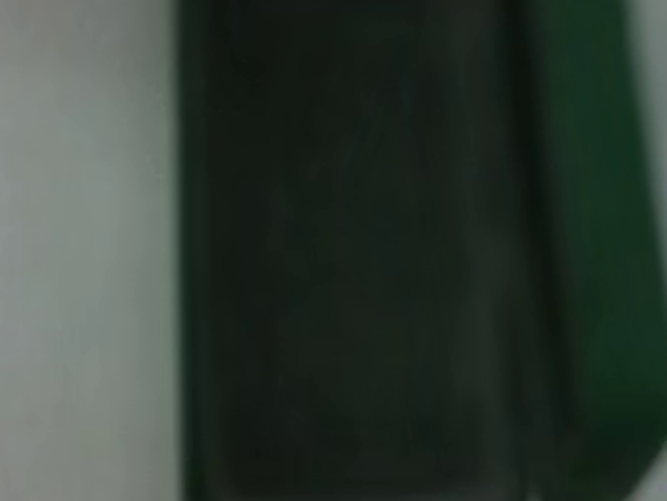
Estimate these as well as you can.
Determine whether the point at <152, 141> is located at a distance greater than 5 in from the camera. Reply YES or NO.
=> YES.
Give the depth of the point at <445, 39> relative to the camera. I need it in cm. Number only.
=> 30.8
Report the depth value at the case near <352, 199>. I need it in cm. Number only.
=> 28.6
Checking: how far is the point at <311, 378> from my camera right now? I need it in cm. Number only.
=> 26.7
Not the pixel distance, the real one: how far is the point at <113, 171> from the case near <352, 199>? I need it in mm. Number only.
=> 52
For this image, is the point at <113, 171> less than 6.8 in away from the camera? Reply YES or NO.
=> NO.
